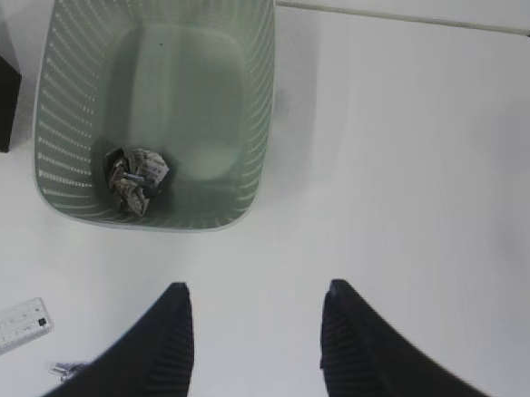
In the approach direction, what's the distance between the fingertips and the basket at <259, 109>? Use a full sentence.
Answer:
For the fingertips to be even with the basket at <259, 109>, the arm must advance 26.6 cm.
